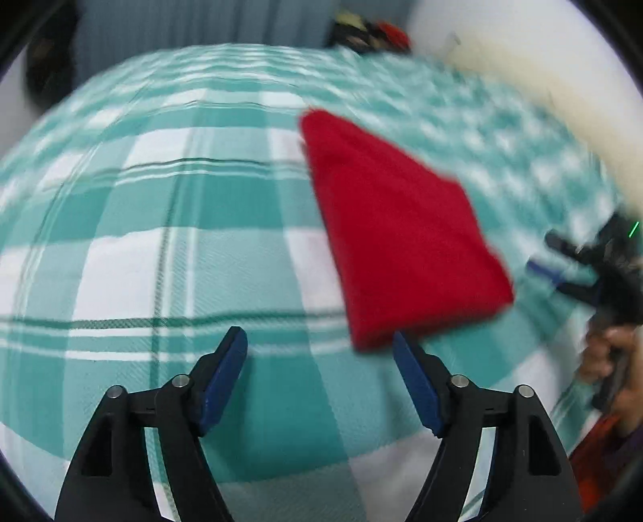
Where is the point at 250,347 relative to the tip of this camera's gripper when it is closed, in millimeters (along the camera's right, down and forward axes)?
(-39, 12, 1)

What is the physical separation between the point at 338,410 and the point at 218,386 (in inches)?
2.96

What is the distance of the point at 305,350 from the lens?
0.456ft

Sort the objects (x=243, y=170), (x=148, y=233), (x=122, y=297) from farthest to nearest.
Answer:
(x=243, y=170) → (x=148, y=233) → (x=122, y=297)

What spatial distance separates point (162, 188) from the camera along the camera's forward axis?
0.180 metres

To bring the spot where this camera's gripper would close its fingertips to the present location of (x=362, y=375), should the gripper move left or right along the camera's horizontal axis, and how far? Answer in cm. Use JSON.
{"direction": "right", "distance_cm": 2.6}

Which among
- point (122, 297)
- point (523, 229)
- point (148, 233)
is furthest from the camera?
point (523, 229)

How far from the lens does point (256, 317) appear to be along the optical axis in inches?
5.64

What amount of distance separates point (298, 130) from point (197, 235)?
0.207m

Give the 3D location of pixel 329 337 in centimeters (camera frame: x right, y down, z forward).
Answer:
(0.6, 4.4, 14.7)

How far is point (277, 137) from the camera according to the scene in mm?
267

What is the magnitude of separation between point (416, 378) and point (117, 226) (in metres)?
0.223

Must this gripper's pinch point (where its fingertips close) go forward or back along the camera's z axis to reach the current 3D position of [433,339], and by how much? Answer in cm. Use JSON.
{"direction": "forward", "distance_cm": 3.5}

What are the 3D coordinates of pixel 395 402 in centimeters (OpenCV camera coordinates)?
(4.7, 8.3, 13.1)

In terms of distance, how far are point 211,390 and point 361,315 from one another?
3.96 inches

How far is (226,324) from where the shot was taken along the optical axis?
135mm

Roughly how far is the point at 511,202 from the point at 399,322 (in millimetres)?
386

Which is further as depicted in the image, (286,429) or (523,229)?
(523,229)

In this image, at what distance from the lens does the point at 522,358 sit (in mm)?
173

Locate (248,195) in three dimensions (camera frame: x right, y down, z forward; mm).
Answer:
(-60, -60, 200)

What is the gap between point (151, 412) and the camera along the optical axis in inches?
2.27

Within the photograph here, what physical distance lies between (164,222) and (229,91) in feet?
1.072

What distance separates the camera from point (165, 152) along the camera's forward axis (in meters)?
0.208

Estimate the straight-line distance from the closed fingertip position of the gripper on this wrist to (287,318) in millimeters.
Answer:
26

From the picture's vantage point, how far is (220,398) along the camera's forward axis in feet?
0.251

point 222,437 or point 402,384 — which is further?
point 402,384

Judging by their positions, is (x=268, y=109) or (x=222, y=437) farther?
(x=268, y=109)
